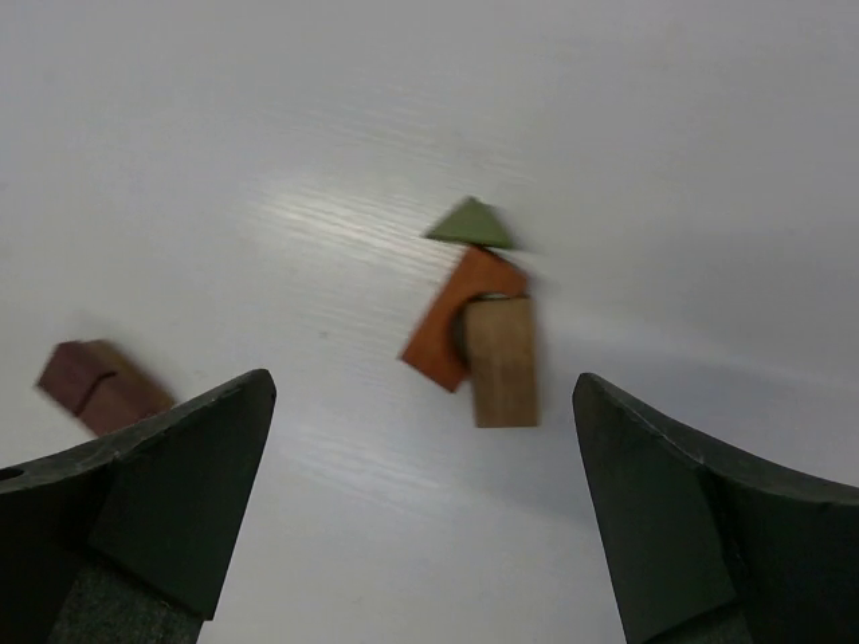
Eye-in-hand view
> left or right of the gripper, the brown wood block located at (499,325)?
right
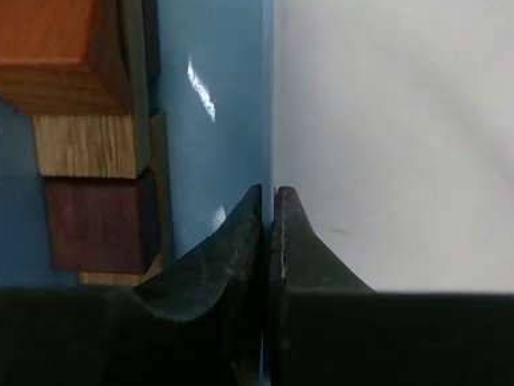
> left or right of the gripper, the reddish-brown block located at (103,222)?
left
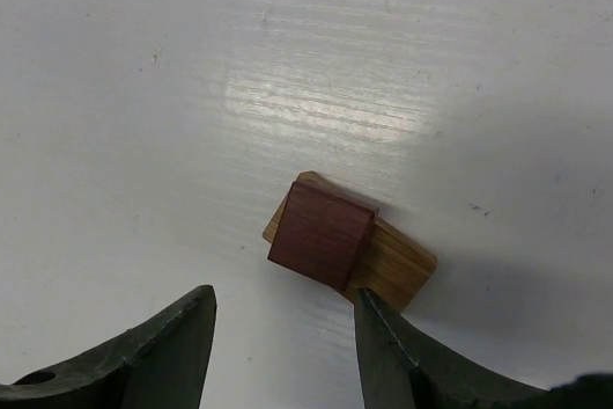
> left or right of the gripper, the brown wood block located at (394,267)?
right
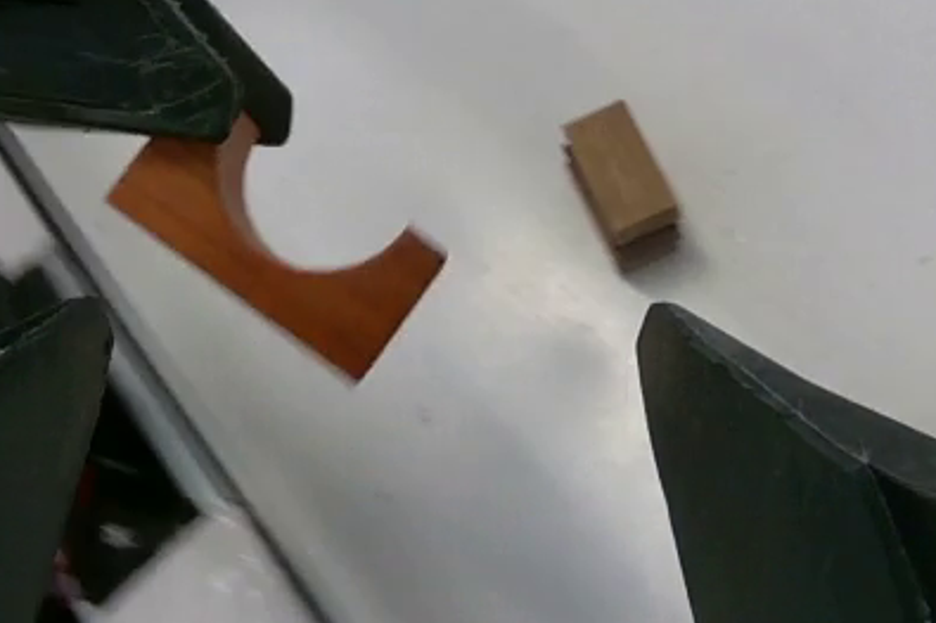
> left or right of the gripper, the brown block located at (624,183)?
right
